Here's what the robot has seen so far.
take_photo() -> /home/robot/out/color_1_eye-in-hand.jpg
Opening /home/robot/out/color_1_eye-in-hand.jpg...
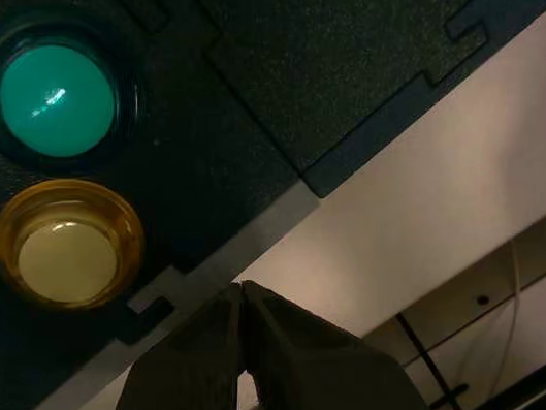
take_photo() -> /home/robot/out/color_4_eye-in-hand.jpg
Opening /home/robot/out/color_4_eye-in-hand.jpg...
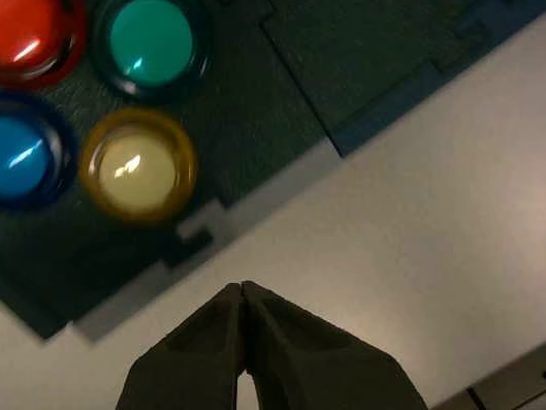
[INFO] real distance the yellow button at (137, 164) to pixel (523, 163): 223 mm
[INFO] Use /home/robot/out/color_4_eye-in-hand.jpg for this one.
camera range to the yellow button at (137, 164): 122 mm
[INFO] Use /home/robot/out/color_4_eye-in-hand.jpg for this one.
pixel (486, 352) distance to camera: 296 mm
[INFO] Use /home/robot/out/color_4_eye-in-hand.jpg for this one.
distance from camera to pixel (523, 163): 262 mm
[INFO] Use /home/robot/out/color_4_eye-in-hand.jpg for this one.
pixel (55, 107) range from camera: 118 mm
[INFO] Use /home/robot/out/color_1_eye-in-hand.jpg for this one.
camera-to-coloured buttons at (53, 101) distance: 81 mm
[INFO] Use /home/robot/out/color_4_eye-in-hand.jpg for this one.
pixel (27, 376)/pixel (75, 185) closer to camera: pixel (75, 185)
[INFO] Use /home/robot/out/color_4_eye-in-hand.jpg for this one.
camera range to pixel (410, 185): 249 mm
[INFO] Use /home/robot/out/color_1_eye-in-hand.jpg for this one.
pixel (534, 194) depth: 260 mm
